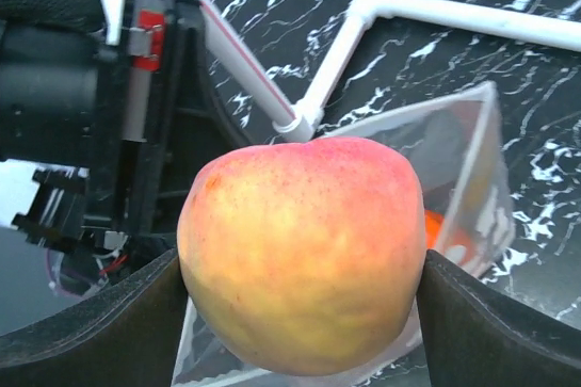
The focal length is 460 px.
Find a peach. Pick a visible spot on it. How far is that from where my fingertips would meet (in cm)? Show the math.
Where the fingertips would meet: at (284, 252), depth ≈ 14.9 cm
Peach: at (303, 238), depth ≈ 11.2 cm
Ahead = object depth - fingertip depth = 11.2 - 14.9 = -3.7 cm
Right of the fingertips ≈ 0.6 cm
Down from the fingertips ≈ -0.8 cm
Straight-line distance = √(ahead² + right² + down²) = √((-3.7)² + 0.6² + (-0.8)²) = 3.8 cm
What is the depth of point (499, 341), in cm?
8.2
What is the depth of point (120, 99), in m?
0.162
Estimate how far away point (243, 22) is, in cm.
64.5
